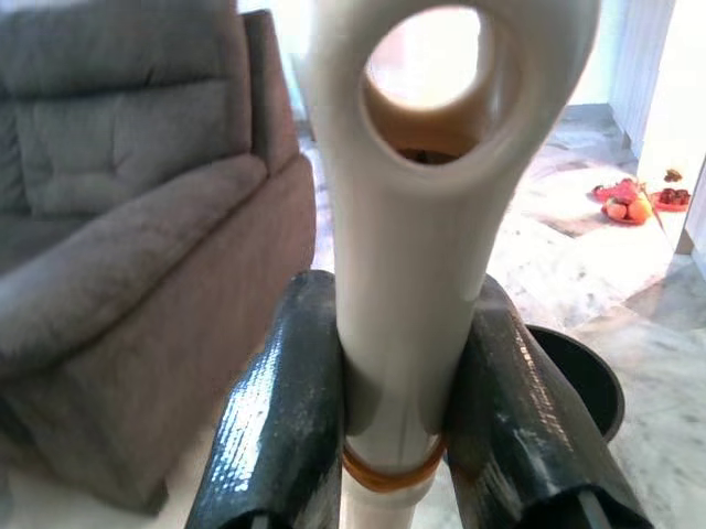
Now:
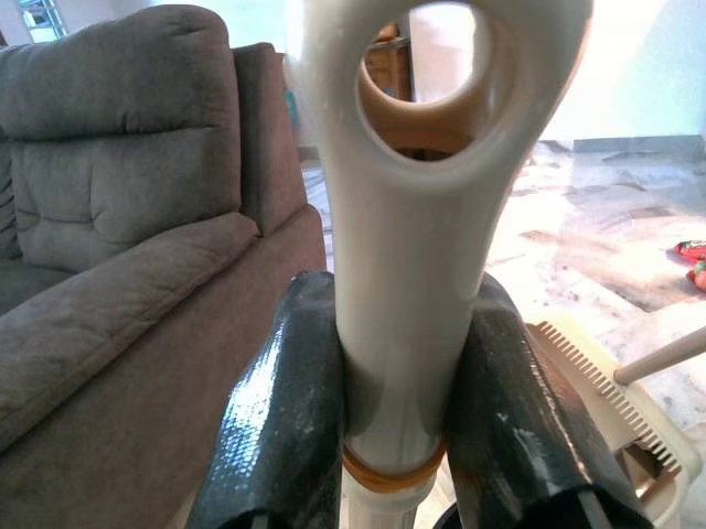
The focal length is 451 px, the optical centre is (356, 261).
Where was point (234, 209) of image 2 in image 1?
[247, 151]
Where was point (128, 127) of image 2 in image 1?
[153, 80]
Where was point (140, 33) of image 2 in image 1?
out of view
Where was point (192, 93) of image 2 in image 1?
[213, 49]
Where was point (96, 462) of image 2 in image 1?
[173, 341]
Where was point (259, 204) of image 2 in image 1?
[266, 147]
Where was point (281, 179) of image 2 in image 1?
[282, 127]
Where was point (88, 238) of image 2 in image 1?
[111, 183]
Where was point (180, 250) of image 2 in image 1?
[213, 181]
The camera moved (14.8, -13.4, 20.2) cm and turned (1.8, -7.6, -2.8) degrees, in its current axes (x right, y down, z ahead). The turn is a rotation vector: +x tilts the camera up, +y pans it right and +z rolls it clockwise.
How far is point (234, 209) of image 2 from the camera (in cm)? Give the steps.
In image 1: (247, 151)
Lens distortion: small
Corrected for the turn = (247, 151) rotated by (-1.8, 7.6, 2.8) degrees = (314, 165)
Disparity in x = 314 − 234 = 80 px
Pixels from centre = 314 − 356 = -42 px
Depth = (focal length × move right − pixels from centre × move ahead) / disparity = (451 × 14.8 − (-42) × 20.2) / 80 = (6674.8 − (-848.4)) / 80 = 7523.2 / 80 = 94.0 cm
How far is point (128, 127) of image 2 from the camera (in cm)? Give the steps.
In image 1: (153, 80)
Lens distortion: small
Corrected for the turn = (153, 80) rotated by (-1.8, 7.6, 2.8) degrees = (231, 97)
Disparity in x = 231 − 128 = 103 px
Pixels from centre = 231 − 356 = -125 px
Depth = (focal length × move right − pixels from centre × move ahead) / disparity = (451 × 14.8 − (-125) × 20.2) / 103 = (6674.8 − (-2525)) / 103 = 9199.8 / 103 = 89.3 cm
